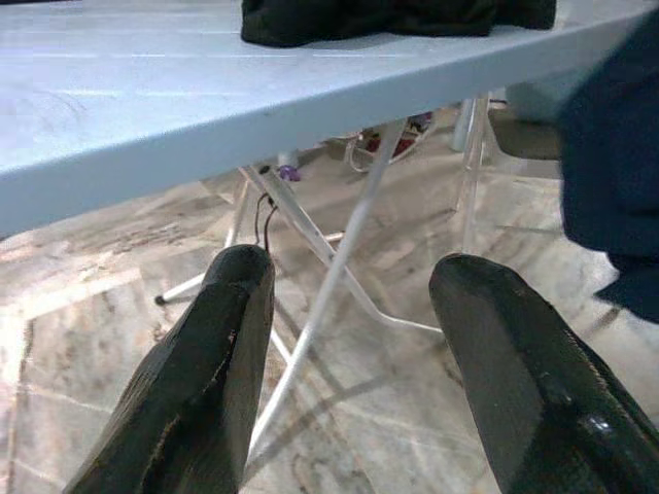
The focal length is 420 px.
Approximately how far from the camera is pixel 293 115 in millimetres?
321

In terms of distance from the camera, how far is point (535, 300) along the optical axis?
0.076m

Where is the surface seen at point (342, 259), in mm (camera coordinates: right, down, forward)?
(14, 23, 714)

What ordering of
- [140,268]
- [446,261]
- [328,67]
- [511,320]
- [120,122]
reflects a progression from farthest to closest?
[140,268] → [328,67] → [120,122] → [446,261] → [511,320]

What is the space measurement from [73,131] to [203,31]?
0.294m

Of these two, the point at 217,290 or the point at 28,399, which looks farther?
the point at 28,399

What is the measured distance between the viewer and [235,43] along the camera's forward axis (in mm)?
447

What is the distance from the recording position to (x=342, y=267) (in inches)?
28.30

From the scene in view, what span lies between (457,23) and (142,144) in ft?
1.120

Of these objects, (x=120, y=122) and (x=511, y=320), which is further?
(x=120, y=122)

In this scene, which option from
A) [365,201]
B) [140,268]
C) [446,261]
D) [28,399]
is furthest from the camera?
[140,268]

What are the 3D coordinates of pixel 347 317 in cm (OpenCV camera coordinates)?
(3.3, 17.9, 105.1)

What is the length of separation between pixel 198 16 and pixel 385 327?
2.458ft

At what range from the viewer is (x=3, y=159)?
24.5 centimetres

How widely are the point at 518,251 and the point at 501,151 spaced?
43.3 centimetres

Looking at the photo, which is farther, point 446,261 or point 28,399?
point 28,399

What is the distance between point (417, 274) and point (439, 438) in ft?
1.498

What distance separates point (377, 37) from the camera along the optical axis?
44.9 cm

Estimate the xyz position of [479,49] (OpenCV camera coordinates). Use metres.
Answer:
(0.138, -0.187, 0.399)

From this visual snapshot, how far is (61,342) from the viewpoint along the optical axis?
0.976 meters

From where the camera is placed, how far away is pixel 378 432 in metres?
0.833

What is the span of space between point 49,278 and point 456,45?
1172mm

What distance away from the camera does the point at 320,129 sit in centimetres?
33.9
